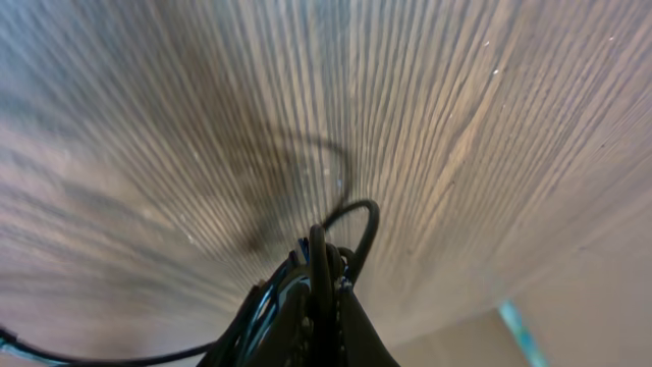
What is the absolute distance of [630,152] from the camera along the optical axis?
0.899 ft

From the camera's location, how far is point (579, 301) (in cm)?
65.5

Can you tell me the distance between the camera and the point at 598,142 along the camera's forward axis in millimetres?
239

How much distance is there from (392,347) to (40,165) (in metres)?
0.953

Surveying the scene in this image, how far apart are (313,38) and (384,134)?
63mm

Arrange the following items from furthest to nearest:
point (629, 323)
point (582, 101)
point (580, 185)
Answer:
point (629, 323)
point (580, 185)
point (582, 101)

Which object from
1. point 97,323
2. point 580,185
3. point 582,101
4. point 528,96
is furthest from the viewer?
point 580,185

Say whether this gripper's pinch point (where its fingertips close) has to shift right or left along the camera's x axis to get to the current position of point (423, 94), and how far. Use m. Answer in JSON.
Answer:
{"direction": "right", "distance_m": 0.042}

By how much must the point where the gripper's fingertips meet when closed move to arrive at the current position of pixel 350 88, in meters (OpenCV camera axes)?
(0.010, -0.070, 0.031)

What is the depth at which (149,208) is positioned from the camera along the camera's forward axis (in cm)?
14.5

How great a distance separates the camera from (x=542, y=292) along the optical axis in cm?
75.7

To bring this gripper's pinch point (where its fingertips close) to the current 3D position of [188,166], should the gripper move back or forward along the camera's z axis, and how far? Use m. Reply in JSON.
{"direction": "forward", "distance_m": 0.037}

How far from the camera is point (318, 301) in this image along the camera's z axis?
8.6 centimetres

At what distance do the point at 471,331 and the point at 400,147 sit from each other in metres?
0.951

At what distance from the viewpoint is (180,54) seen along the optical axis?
96 millimetres

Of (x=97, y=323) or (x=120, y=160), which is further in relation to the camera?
(x=97, y=323)

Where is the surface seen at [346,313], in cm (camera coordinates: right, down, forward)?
(0.4, 2.9, 7.4)

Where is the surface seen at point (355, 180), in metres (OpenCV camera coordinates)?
(0.015, -0.002, 0.178)

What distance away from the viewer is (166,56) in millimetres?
95

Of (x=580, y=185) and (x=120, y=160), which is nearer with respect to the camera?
(x=120, y=160)

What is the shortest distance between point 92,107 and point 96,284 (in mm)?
126

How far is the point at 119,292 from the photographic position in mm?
196

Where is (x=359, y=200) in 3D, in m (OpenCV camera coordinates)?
(0.019, 0.010, 0.196)

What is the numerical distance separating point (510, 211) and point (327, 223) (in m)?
0.191

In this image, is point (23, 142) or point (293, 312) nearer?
point (293, 312)

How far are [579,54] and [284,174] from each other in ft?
0.486

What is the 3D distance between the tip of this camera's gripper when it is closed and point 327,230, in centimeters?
12.1
